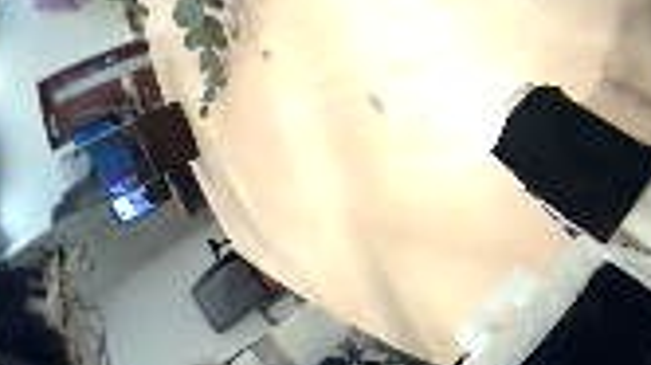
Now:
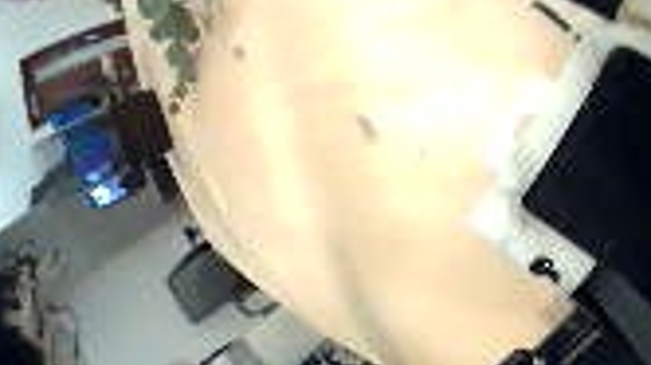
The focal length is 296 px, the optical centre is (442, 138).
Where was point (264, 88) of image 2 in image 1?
[292, 85]
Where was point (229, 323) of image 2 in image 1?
[254, 329]
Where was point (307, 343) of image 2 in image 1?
[332, 335]
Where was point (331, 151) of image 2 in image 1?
[354, 134]
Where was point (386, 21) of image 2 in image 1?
[396, 19]
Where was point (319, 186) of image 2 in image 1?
[343, 169]
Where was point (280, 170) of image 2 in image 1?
[307, 159]
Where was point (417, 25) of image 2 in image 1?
[421, 20]
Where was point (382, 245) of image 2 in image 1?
[400, 217]
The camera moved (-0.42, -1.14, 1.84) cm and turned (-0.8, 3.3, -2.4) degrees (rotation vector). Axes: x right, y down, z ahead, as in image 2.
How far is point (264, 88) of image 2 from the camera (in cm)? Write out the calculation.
Match in image 1: (292, 85)
Lens distortion: too large to triangulate
Depth by eye ~ 13.5 cm
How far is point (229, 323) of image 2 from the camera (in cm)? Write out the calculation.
Match in image 1: (254, 329)
Lens distortion: too large to triangulate
Depth by eye ~ 152.6 cm
